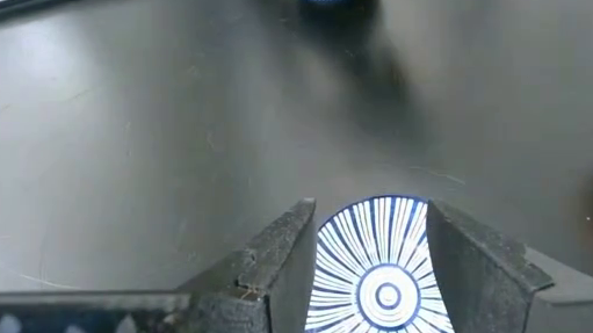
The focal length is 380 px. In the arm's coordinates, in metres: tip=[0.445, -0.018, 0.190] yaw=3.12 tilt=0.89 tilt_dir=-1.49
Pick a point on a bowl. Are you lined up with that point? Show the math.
Bowl: at (384, 266)
Spot straight below the gripper: (384, 304)
Gap right in the image: about 0.001 m
Gap up in the image: about 0.026 m
Image right, in the arm's axes = (cos(yaw), sin(yaw)) = (cos(3.12), sin(3.12)) = (-1.000, 0.022)
Image up, in the arm's axes = (-sin(yaw), cos(yaw)) = (-0.022, -1.000)
Move = gap right * image right + gap up * image up = 0.001 * (-1.000, 0.022) + 0.026 * (-0.022, -1.000) = (-0.002, -0.026) m
Target = tip + move = (0.445, -0.018) + (-0.002, -0.026) = (0.443, -0.044) m
Length of the move = sqrt((-0.002)^2 + (-0.026)^2) = 0.026 m
Lined up (within 0.02 m)? 0.026 >= 0.02, so no
